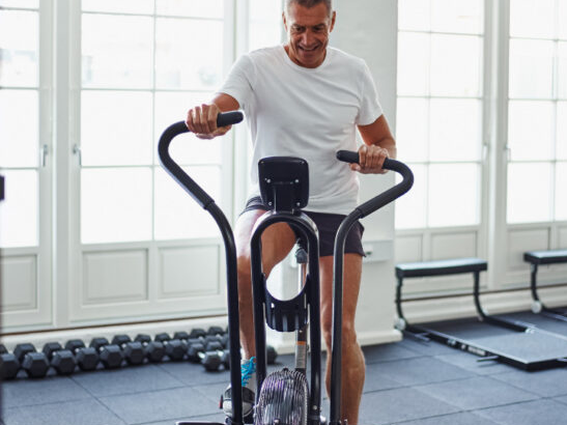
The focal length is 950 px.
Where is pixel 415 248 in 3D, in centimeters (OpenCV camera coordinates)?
(83, 22, 592)

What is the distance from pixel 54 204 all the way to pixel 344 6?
183cm

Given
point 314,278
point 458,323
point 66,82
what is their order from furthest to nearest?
point 458,323 > point 66,82 > point 314,278

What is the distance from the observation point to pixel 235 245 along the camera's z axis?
269cm

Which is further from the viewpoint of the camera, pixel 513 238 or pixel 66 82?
pixel 513 238

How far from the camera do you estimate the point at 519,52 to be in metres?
6.19

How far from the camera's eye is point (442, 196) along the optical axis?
6.00 m

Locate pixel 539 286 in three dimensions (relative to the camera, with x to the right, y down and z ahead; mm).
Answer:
(1737, 503, 6369)

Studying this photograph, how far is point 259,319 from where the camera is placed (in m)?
2.60

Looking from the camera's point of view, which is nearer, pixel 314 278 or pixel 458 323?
pixel 314 278

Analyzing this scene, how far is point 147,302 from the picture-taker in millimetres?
5215

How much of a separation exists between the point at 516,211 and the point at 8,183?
3.31m

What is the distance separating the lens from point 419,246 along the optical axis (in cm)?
594

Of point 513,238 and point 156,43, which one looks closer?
point 156,43

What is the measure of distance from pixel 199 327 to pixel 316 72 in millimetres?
2539

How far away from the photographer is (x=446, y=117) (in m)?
5.95

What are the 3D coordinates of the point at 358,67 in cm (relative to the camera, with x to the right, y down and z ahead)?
(24, -46, 303)

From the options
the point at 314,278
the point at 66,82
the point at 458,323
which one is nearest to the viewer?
the point at 314,278

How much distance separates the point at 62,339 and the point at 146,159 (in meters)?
1.04

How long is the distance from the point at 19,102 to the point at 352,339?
2.57 metres

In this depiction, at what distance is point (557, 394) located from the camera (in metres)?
4.30

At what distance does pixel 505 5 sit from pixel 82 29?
2749 millimetres

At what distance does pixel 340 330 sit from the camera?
2609mm
